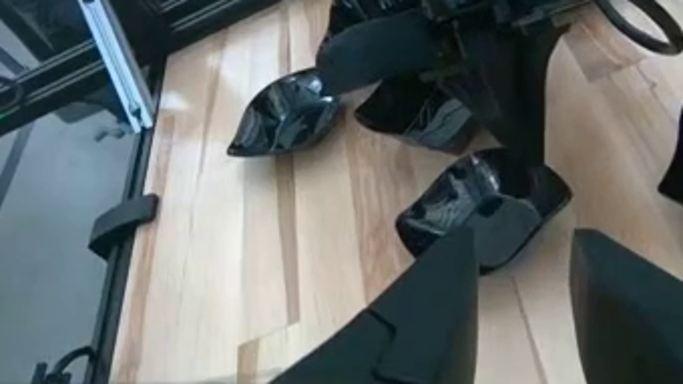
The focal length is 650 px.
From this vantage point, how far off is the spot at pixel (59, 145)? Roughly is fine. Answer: 2.49 m.
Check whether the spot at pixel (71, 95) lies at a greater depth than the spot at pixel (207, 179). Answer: Yes.
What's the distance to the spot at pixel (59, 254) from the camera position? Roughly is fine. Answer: 2.06 m.
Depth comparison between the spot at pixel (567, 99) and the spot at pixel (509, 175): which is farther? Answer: The spot at pixel (567, 99).
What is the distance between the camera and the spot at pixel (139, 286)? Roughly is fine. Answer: 0.51 m.
